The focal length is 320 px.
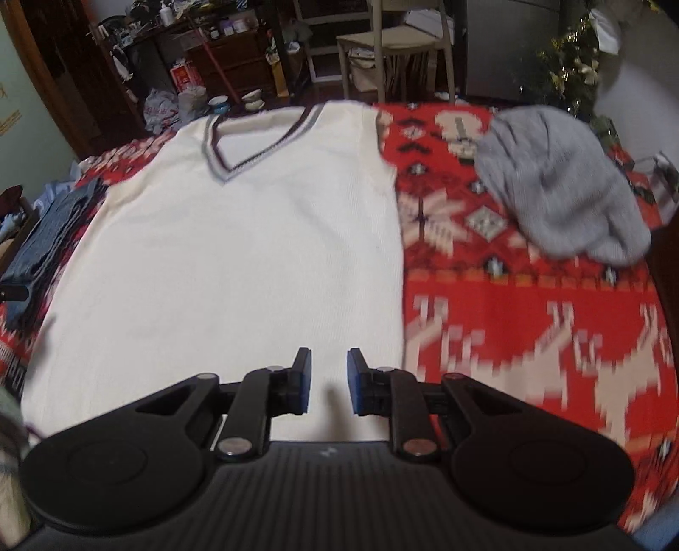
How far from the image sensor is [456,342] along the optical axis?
20.9cm

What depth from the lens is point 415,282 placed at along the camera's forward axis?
0.244 m

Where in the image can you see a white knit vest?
[238,237]

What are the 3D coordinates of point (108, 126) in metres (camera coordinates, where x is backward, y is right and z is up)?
(-2.082, -1.981, 1.368)

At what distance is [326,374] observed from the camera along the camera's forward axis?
0.662 ft

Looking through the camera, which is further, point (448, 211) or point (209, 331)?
point (448, 211)

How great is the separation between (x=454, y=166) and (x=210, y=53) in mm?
1784

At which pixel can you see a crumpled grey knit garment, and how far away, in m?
(560, 182), 0.216 m

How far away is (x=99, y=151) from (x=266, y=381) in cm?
290.9

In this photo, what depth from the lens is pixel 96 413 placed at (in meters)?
0.210

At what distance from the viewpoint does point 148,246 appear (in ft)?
1.048

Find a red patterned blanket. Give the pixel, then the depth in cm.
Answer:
(509, 322), 20.7 cm

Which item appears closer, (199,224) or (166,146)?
(199,224)

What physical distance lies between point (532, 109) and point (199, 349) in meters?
0.395

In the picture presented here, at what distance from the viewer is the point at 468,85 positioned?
1.296m

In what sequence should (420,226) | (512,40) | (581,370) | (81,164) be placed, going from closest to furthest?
1. (581,370)
2. (420,226)
3. (512,40)
4. (81,164)

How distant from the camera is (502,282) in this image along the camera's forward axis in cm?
22.7

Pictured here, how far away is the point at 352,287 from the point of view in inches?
9.36

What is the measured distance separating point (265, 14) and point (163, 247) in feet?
5.922

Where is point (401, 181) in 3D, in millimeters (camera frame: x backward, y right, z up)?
(-315, 78, 102)
